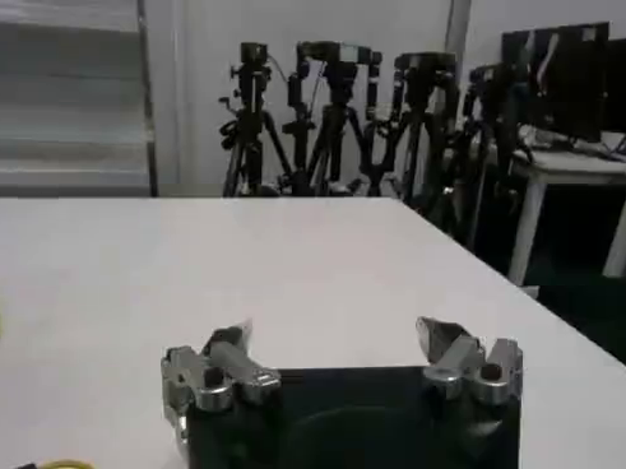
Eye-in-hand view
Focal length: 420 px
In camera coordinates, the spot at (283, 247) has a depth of 0.518 m.
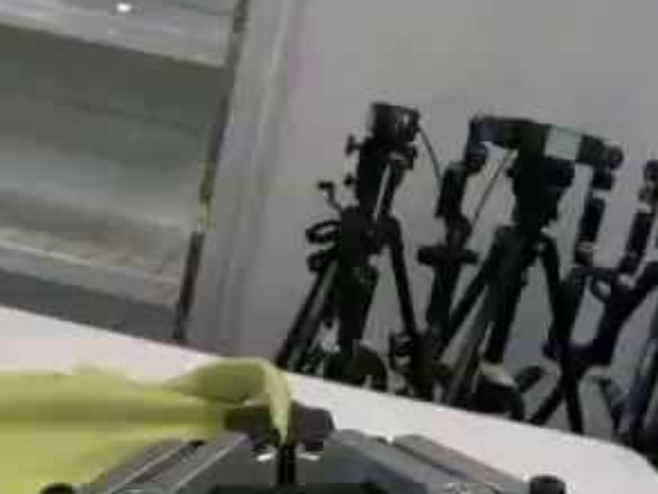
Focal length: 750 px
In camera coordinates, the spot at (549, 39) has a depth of 1.667 m.
